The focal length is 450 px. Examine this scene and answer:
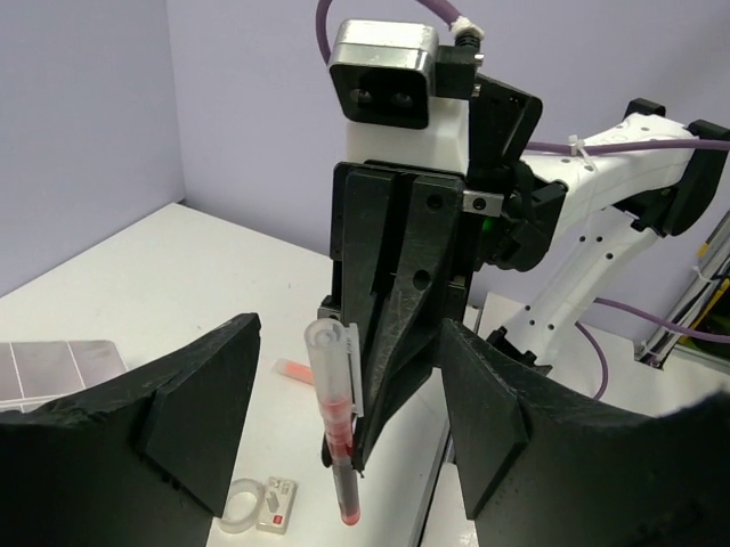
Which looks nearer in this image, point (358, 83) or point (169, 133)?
point (358, 83)

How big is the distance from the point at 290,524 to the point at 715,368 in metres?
0.784

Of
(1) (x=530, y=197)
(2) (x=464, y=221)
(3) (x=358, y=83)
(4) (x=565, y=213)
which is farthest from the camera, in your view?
(4) (x=565, y=213)

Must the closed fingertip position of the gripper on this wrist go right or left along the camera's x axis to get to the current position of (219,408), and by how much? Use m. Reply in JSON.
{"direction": "left", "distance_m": 0.031}

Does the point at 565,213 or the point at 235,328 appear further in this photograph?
the point at 565,213

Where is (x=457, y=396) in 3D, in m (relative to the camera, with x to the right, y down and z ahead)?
(0.025, 0.032, 0.120)

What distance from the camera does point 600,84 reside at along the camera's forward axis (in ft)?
2.034

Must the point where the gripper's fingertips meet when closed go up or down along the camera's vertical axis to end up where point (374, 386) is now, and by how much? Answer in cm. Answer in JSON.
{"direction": "down", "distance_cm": 2.7}

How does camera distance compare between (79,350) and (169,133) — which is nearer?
(79,350)

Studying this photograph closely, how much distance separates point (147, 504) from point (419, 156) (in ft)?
0.569

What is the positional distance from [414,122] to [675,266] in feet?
2.331

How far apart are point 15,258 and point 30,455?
82.5 cm

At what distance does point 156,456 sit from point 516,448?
6.3 cm

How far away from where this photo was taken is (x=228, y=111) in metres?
0.867

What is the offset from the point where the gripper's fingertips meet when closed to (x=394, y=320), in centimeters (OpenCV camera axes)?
(1.8, 0.1, 3.8)

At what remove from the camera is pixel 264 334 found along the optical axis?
2.329 feet

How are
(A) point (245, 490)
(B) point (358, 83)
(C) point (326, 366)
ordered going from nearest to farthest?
(C) point (326, 366) → (B) point (358, 83) → (A) point (245, 490)

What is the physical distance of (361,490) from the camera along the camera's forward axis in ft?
1.742

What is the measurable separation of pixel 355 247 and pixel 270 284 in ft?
2.088

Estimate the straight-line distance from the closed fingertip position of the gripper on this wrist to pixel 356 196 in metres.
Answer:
0.071

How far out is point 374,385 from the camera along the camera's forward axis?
0.583ft

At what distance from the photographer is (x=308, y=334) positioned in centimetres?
12.2

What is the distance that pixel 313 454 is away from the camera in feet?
1.833

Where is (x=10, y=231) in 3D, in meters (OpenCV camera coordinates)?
(-0.538, -0.070, 0.673)

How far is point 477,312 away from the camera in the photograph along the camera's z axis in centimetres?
83.7

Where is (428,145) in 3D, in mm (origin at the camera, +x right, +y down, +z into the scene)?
(29, -60, 204)

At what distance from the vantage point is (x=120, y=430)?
68mm
